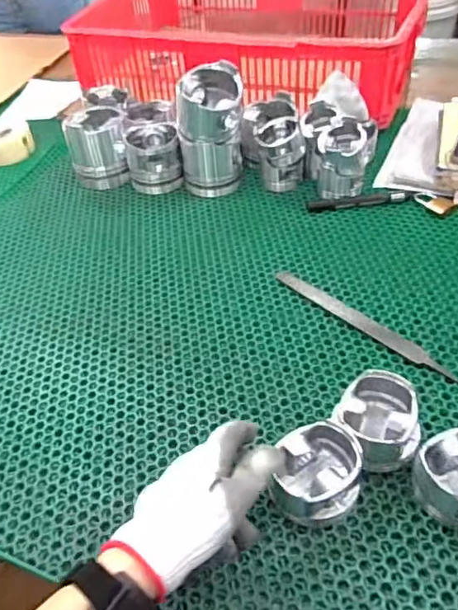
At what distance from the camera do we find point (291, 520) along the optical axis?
1.493 ft

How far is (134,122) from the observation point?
34.34 inches

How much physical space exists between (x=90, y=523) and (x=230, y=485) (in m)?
0.15

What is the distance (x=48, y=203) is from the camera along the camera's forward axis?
33.07 inches

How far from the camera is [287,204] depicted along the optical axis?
789mm

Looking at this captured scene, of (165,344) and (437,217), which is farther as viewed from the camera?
(437,217)

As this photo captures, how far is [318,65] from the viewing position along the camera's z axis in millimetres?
868

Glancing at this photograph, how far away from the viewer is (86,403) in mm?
551

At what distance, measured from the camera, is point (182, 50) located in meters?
0.94

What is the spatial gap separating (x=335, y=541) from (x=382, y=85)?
699 millimetres

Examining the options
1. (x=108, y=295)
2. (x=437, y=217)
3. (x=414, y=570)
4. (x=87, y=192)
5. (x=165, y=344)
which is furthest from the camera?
(x=87, y=192)

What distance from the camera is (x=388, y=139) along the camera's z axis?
2.992 ft

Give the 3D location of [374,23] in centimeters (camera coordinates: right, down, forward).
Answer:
(60.3, -118.4, 234.4)

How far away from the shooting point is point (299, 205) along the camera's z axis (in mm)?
784

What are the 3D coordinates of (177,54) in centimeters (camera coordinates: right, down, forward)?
(-9.2, -43.7, 94.9)

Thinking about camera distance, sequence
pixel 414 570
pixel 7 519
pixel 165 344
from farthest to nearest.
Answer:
pixel 165 344 → pixel 7 519 → pixel 414 570

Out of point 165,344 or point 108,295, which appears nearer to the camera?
point 165,344

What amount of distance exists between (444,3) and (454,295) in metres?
1.98

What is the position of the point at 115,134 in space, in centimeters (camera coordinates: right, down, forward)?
(-17.6, -26.2, 83.1)

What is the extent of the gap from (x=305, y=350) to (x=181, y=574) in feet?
0.95

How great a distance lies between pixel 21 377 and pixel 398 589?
41.4cm

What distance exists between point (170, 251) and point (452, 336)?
0.36 metres

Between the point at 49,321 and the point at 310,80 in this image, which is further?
the point at 310,80
